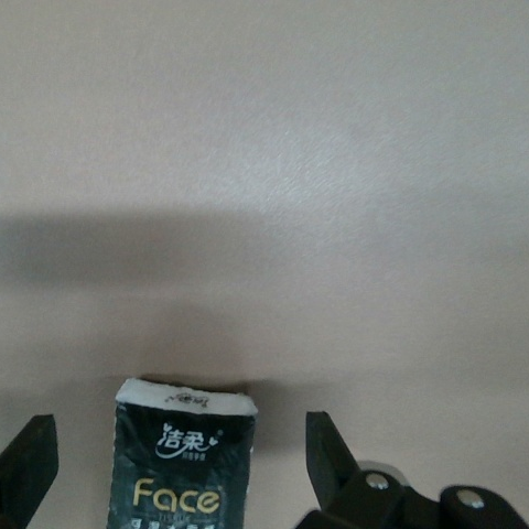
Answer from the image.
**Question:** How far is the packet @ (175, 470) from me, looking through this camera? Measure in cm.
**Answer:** Somewhere near 15.5 cm.

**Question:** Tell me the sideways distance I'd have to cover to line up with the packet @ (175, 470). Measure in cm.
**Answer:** Something like 0.2 cm left.

